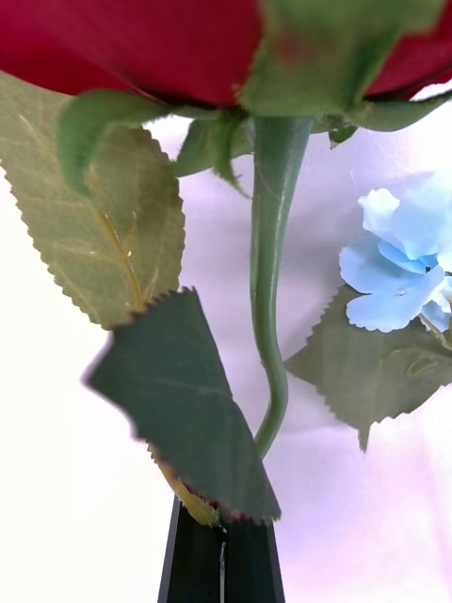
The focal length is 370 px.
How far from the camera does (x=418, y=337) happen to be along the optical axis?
0.519 ft

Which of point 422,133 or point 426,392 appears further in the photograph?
point 426,392

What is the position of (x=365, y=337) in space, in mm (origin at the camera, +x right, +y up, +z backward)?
(60, -15, -156)

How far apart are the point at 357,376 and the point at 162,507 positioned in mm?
116

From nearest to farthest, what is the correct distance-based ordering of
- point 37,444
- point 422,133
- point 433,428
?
1. point 422,133
2. point 37,444
3. point 433,428

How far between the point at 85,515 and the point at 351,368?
0.481 ft

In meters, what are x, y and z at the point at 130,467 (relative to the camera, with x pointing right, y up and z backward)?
(-0.044, -0.079, -0.175)

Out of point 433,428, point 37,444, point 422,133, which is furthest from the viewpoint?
point 433,428

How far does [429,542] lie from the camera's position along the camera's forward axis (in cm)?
21.1

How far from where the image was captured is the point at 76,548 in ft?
0.608

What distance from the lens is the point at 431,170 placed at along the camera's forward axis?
0.150 metres

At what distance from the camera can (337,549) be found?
0.673 ft

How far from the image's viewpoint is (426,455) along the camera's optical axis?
0.192 meters

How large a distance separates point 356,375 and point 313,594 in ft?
0.489

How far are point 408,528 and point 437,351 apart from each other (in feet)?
0.381

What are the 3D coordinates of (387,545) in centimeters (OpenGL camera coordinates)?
(9.3, -13.9, -20.8)

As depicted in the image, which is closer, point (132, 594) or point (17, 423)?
point (17, 423)

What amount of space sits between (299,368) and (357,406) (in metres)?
0.036

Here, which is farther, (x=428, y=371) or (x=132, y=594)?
(x=132, y=594)

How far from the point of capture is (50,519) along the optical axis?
17.8 centimetres

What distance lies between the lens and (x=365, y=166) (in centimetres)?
14.8

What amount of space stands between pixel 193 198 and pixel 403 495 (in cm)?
19.0

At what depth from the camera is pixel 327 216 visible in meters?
0.153
